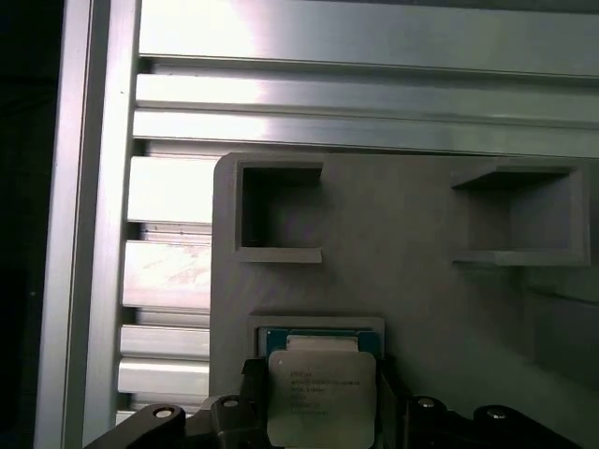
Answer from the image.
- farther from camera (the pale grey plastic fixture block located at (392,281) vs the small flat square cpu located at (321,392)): The pale grey plastic fixture block.
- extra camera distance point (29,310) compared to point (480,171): 33.9 inches.
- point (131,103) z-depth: 7.0 inches.
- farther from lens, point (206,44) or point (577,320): Point (206,44).
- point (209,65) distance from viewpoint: 7.1 inches.
